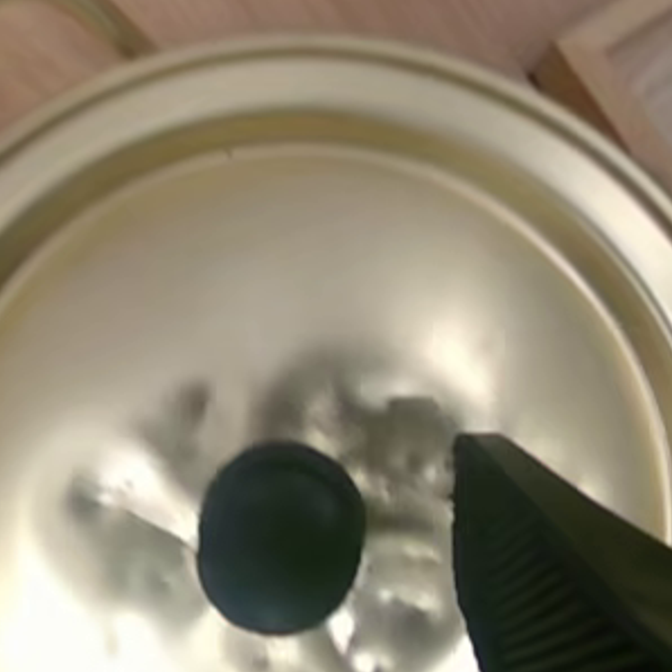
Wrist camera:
How wide should I open the fingers to get around the black knob? (Unit: centimeters) Digits only.
2.4
What's the camera's distance to the pot? (Unit: centimeters) Digits only.
15.7
Tell me the distance from the viewpoint to the black knob. (Unit: centimeters) Digits only.
12.4
